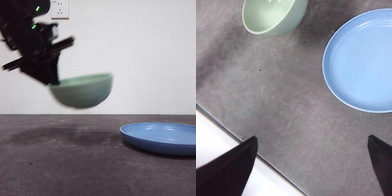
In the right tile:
**Question:** Left or right: which way must the jaws travel to line up with the blue plate located at <383, 59>?
**Answer:** Right.

**Question:** End effector frame, image vertical: up or down toward the blue plate located at <383, 59>?
**Answer:** Up.

**Question:** What left/right and up/down correction puts the green bowl located at <273, 16> dead ahead of the jaws?
**Answer:** 0.081 meters left, 0.089 meters up.

**Question:** From the tips of the fingers, how far forward along the approach axis is the blue plate located at <383, 59>?
**Answer:** About 0.237 meters.

